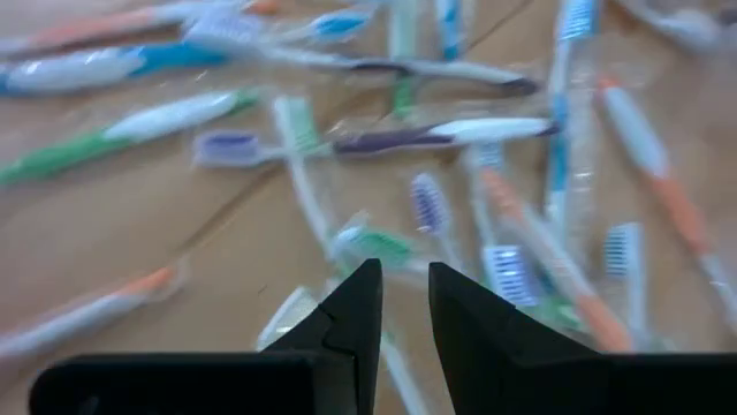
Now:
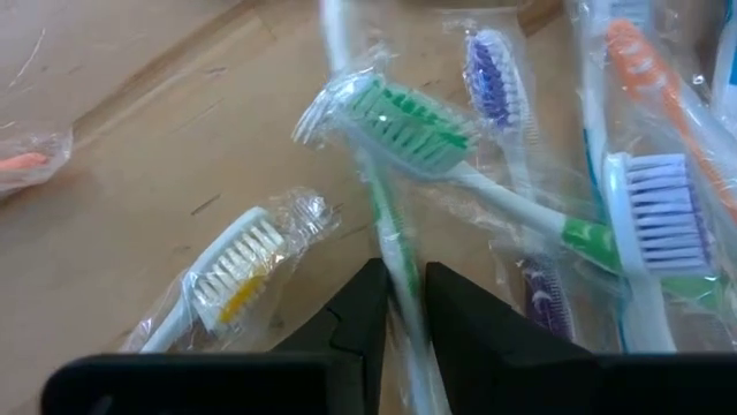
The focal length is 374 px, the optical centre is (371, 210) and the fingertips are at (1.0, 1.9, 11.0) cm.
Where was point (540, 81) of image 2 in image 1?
[451, 197]
